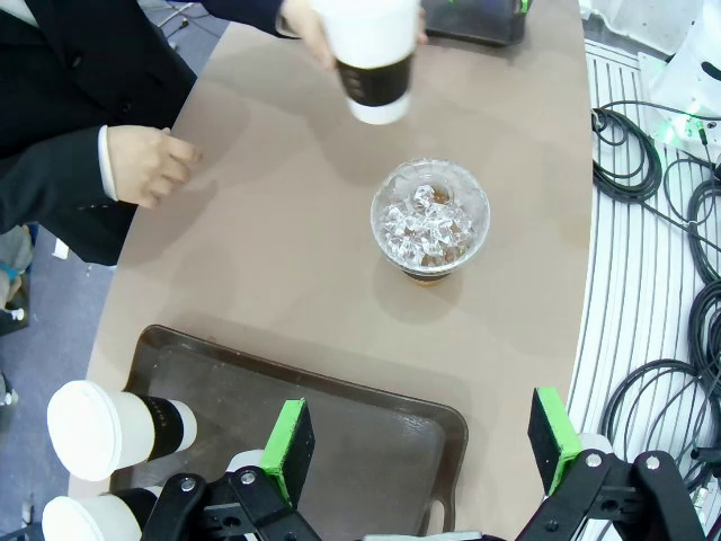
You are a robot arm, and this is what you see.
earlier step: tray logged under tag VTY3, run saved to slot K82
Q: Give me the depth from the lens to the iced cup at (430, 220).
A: 12.8 in.
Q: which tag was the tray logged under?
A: VTY3
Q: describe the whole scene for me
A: A person in a dark jacket stands at a beige table, holding a white cup with a black sleeve. A clear cup of ice sits mid-table, and a brown tray is at the near edge with two more white cups lying tipped over at the lower left. Black gripper parts with green pads reach in from the bottom, and coiled black cables lie on a ribbed white surface to the right.
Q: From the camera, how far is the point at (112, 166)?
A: 14.0 in.
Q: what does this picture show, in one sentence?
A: A robot's view of a beige table with a clear cup of ice, a brown tray and white cups, one of them in a person's hand.
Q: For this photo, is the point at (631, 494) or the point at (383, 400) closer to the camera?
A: The point at (631, 494).
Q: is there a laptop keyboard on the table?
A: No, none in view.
